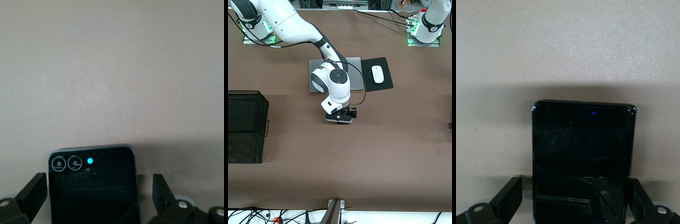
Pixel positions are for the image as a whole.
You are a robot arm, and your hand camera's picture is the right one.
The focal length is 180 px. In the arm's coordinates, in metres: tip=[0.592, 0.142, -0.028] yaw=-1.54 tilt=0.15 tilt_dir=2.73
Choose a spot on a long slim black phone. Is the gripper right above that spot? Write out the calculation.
Long slim black phone: at (584, 149)
Going straight down, the gripper lands at: (575, 182)
Error right in the picture ≈ 0.011 m
Error up in the picture ≈ 0.047 m
Picture right, in the arm's axes = (cos(yaw), sin(yaw)) = (cos(-1.54), sin(-1.54)) = (0.031, -1.000)
Picture up, in the arm's axes = (-sin(yaw), cos(yaw)) = (1.000, 0.031)
Move = error right * picture right + error up * picture up = 0.011 * (0.031, -1.000) + 0.047 * (1.000, 0.031) = (0.047, -0.010) m
New position = tip + move = (0.592, 0.142) + (0.047, -0.010) = (0.639, 0.132) m
Distance to move = sqrt(0.047^2 + (-0.010)^2) = 0.048 m
Lined up (within 0.02 m)? 0.048 >= 0.02, so no
